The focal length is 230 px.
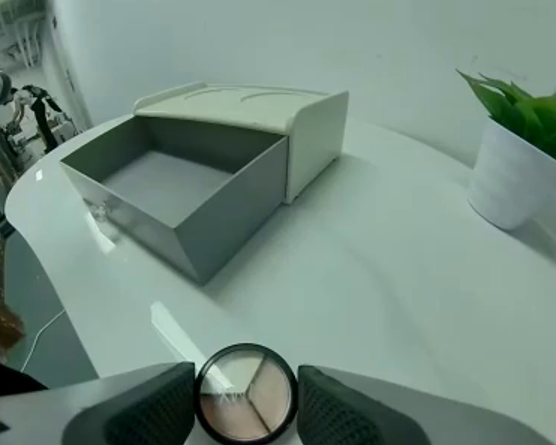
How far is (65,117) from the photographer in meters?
2.513

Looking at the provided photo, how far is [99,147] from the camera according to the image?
236mm

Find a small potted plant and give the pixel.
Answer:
(531, 149)

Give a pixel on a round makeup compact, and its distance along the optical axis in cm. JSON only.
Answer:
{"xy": [246, 399], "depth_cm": 8.6}

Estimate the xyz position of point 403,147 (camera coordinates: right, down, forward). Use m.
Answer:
(0.201, -0.123, 0.346)

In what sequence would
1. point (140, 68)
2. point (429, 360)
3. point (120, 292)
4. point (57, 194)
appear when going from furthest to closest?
point (140, 68) > point (57, 194) > point (120, 292) > point (429, 360)

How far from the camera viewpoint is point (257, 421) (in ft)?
0.264

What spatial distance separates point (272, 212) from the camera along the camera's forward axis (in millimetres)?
210

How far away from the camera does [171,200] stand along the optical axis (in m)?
0.220

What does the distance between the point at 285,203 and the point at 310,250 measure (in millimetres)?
62

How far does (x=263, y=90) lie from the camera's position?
11.41 inches

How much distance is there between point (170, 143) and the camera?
0.274m

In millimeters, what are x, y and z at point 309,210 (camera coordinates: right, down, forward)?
(30, -12, 222)

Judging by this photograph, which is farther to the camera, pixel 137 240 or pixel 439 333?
pixel 137 240

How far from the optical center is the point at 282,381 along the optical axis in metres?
0.094

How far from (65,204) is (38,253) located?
90 millimetres

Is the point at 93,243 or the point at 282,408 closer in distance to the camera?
the point at 282,408

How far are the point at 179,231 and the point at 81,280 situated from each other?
0.131 m

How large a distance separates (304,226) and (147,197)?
6.69 inches
